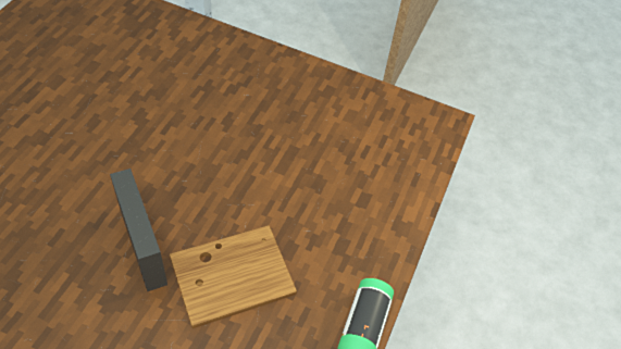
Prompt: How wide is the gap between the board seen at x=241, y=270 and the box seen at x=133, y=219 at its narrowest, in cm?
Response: 1.5cm.

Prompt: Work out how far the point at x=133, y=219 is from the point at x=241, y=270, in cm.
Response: 17.6cm.

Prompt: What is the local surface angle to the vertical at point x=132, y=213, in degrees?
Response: 90 degrees.

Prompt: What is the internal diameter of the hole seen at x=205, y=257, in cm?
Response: 1.8cm.

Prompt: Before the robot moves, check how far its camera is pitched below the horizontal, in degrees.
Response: 52 degrees.

